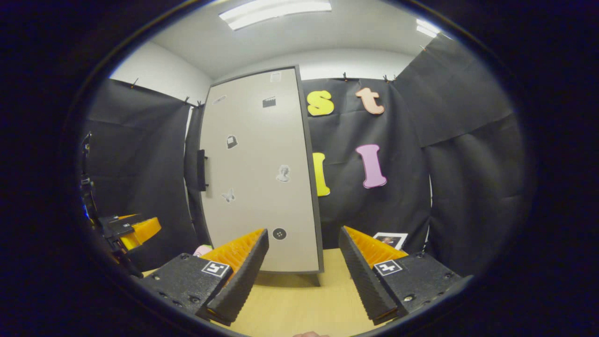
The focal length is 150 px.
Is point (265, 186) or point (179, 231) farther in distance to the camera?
point (179, 231)

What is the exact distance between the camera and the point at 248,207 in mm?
429

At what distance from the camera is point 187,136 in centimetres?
108.9

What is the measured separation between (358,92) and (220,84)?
1021 millimetres

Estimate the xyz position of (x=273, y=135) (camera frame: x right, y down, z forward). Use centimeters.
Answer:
(-8.1, -12.4, 43.4)

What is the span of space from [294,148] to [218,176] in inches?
10.59

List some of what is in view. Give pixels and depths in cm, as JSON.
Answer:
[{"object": "handle", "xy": [202, 169], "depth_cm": 43.6}, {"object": "cabinet", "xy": [262, 173], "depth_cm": 43.1}]

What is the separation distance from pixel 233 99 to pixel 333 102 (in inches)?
34.85

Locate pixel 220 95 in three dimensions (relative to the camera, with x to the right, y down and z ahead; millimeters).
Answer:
(-330, -356, 474)

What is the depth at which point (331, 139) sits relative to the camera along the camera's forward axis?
108.5 centimetres

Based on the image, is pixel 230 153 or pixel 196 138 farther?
pixel 196 138

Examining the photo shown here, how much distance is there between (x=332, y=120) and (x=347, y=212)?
31.09 inches

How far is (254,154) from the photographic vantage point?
435mm

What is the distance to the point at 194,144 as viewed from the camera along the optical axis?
3.524ft

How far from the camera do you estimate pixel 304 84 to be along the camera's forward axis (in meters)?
1.155

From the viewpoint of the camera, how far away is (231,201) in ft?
1.423

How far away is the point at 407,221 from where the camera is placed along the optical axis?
86.9cm

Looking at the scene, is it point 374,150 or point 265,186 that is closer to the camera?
point 265,186
